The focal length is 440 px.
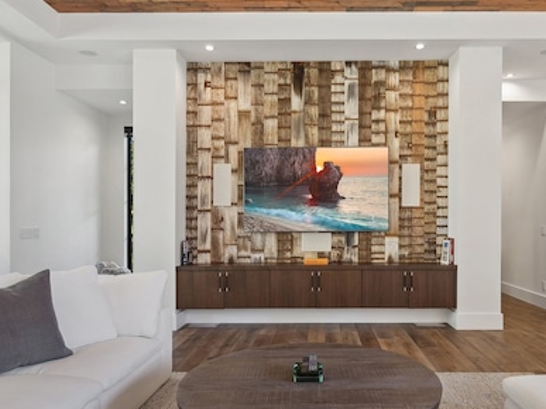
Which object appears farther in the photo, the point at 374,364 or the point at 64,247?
the point at 64,247

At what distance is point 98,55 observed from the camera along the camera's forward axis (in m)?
5.31

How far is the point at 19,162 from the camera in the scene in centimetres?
506

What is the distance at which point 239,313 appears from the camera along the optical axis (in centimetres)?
498

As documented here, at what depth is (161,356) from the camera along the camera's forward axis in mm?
2898

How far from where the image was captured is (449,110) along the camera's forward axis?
480cm

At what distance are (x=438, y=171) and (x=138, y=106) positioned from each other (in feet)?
10.8

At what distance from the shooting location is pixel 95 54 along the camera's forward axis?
5269 mm

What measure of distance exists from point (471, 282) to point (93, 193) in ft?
16.9

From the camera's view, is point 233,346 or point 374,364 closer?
point 374,364

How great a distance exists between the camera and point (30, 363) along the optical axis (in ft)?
7.24

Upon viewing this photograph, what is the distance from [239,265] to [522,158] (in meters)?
4.37

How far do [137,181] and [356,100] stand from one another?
2.54 meters

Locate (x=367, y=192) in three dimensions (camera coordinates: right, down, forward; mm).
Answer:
(1081, -131, 4903)

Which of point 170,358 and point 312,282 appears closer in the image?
point 170,358

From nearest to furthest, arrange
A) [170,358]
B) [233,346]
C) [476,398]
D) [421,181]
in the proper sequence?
[476,398] → [170,358] → [233,346] → [421,181]

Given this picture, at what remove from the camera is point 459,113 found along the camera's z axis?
445cm

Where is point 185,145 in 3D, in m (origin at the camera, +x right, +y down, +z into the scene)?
(-0.95, -0.64, 5.21)

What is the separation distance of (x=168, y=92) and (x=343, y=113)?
1.89 meters

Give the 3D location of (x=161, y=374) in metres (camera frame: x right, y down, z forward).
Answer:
(-0.70, 1.09, 2.87)

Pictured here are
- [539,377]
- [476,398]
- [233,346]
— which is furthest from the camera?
[233,346]

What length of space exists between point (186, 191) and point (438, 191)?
2862 mm

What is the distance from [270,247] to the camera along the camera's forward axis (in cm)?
511
